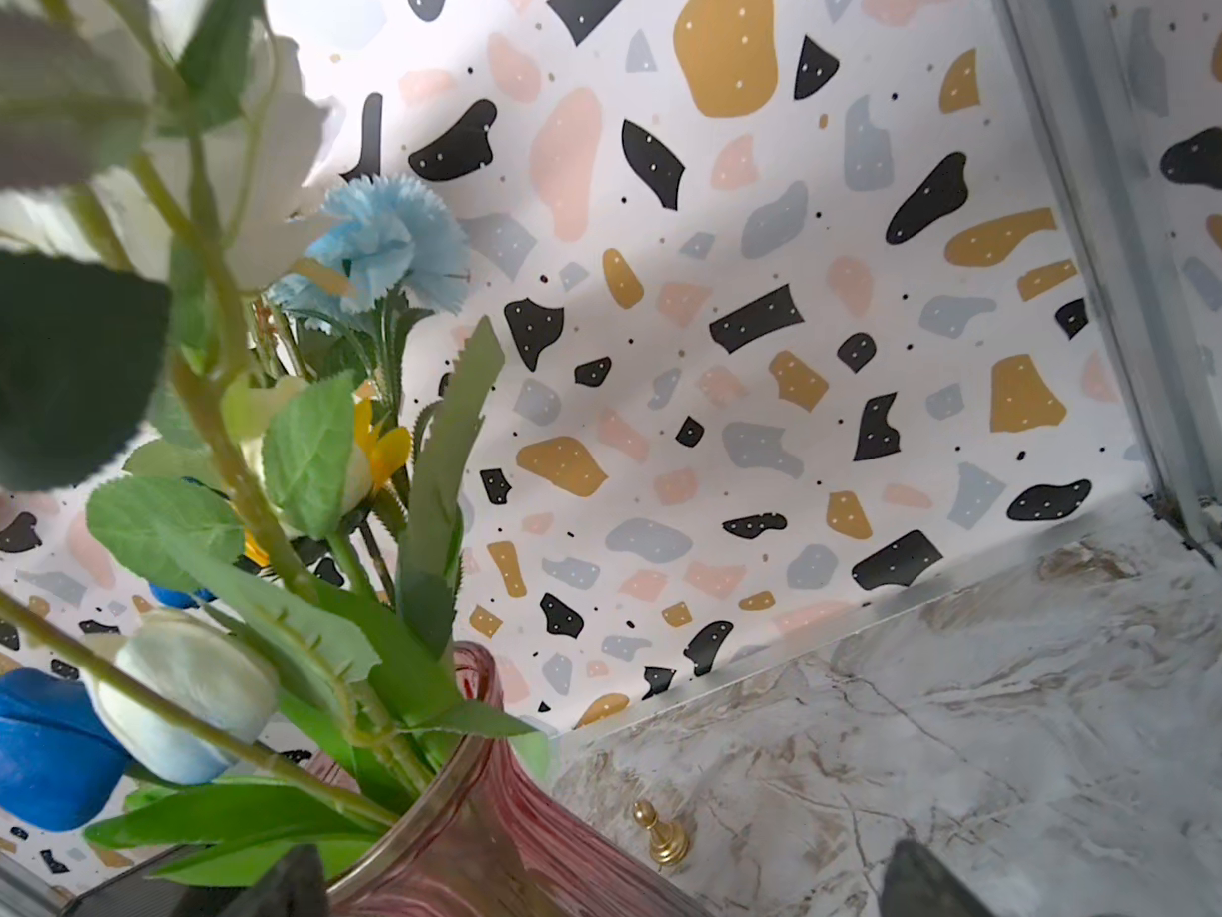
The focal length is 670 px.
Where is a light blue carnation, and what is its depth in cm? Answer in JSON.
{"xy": [396, 239], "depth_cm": 23.0}
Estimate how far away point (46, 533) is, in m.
0.564
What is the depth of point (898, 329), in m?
0.398
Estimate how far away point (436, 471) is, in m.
0.210
